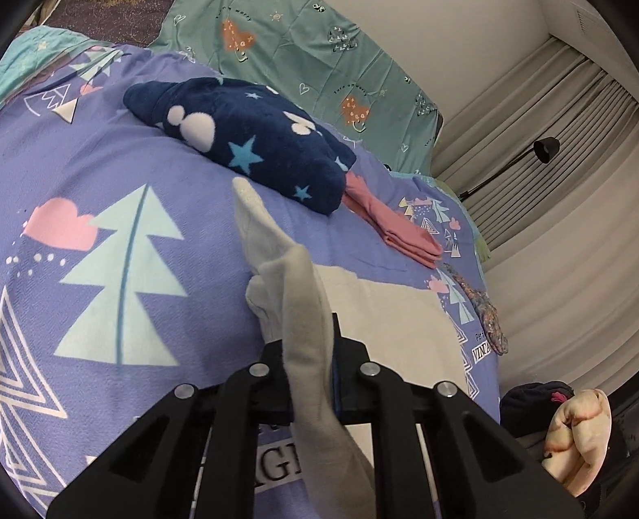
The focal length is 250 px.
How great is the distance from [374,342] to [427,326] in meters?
0.138

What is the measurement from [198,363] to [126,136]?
268 millimetres

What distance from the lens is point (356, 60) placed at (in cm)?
79.0

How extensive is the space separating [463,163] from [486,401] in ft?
4.668

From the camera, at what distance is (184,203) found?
0.208 meters

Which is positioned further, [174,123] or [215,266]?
[174,123]

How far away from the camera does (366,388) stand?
0.244 ft

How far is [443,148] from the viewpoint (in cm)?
144.2

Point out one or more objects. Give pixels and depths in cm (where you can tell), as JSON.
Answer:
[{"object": "folded pink garment", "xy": [397, 233], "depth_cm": 43.7}, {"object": "teal sheet", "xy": [319, 62], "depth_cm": 74.1}, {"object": "folded navy star-print fleece", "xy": [254, 156], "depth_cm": 30.4}, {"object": "black lamp", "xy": [545, 150]}, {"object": "bed", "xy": [116, 164], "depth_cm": 17.4}]

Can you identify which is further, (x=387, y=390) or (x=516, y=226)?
(x=516, y=226)

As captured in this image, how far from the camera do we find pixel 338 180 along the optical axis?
33.4cm

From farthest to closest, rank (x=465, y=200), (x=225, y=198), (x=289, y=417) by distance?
(x=465, y=200), (x=225, y=198), (x=289, y=417)

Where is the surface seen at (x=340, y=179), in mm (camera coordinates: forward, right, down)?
(336, 29, -111)

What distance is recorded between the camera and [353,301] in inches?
10.36

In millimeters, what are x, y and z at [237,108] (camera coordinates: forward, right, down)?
(290, -114, -211)

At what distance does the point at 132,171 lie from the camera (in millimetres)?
185

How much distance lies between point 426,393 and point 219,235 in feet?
0.672

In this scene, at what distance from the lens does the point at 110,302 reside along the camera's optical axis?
121 millimetres
